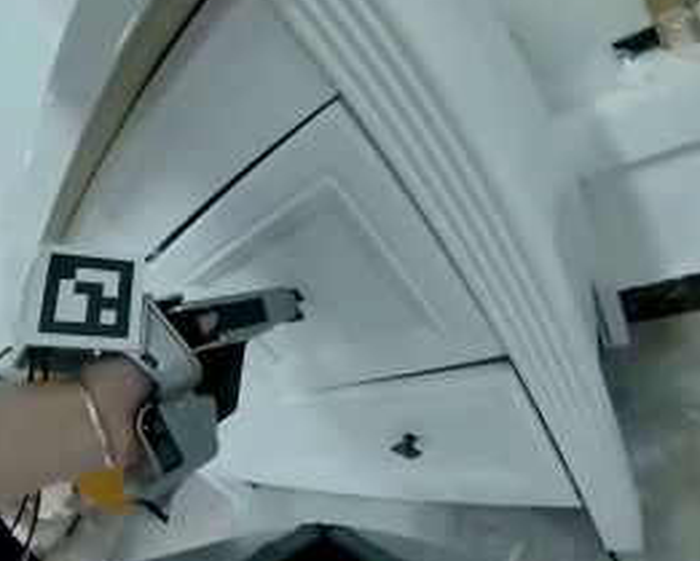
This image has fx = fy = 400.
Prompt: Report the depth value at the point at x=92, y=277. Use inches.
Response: 8.4 in.

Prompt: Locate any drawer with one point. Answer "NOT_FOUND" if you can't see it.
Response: x=417, y=414

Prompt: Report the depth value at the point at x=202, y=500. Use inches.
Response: 42.6 in.

